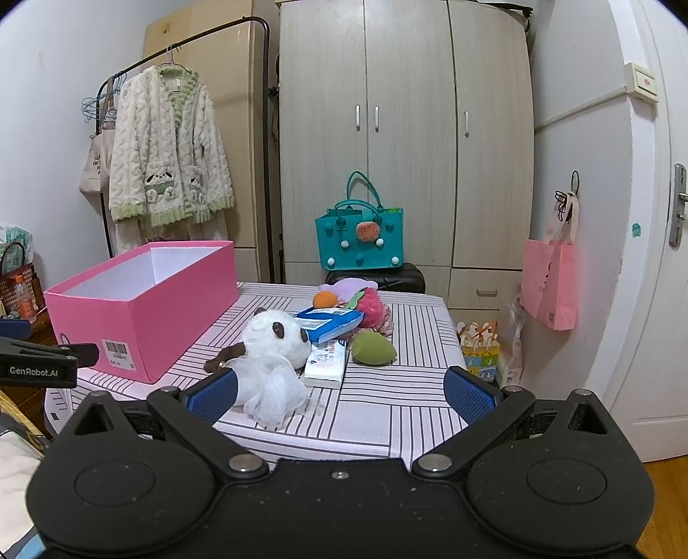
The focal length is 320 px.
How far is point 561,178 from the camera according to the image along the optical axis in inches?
34.54

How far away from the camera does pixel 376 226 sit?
105.2 cm

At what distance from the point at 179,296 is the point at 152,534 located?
1.298ft

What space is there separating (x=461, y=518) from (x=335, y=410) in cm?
27.7

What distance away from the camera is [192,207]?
1.134 metres

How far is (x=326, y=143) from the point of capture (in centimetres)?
113.8

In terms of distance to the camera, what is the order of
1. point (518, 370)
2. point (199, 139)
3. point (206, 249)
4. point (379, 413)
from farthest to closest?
point (518, 370) → point (199, 139) → point (206, 249) → point (379, 413)

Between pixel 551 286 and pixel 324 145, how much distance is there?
37.65 inches

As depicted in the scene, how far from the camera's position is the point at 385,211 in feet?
3.564

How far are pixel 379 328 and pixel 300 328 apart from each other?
13.4 cm

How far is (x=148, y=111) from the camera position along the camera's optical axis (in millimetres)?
839

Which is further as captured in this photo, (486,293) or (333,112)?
(486,293)

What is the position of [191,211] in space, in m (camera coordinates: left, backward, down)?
(0.564, -1.111, -0.333)

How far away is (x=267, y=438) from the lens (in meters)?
0.270

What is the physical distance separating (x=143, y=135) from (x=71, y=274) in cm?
83.7

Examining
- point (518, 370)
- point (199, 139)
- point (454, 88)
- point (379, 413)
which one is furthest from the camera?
point (518, 370)

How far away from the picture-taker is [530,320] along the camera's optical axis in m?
1.128

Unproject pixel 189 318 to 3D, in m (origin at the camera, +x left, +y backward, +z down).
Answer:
(0.207, -0.411, 0.028)

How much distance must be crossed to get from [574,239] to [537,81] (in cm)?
75.7

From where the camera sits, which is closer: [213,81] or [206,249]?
[206,249]

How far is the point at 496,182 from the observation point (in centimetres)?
111.4

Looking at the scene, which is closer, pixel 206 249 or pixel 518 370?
pixel 206 249

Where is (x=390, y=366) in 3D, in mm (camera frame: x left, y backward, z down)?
(-63, -383, 83)
